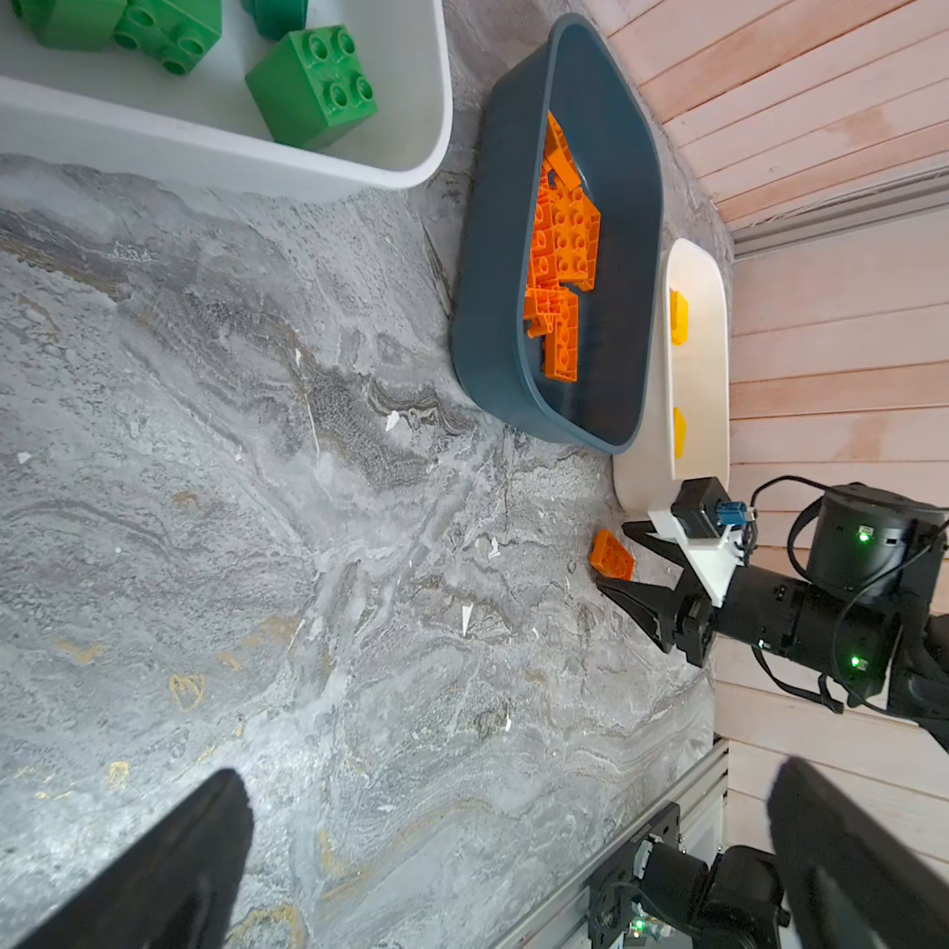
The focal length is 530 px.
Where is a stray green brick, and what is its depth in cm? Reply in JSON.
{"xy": [172, 31], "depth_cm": 19.3}
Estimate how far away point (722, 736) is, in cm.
83.0
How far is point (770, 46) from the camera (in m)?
0.538
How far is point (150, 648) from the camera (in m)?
0.212
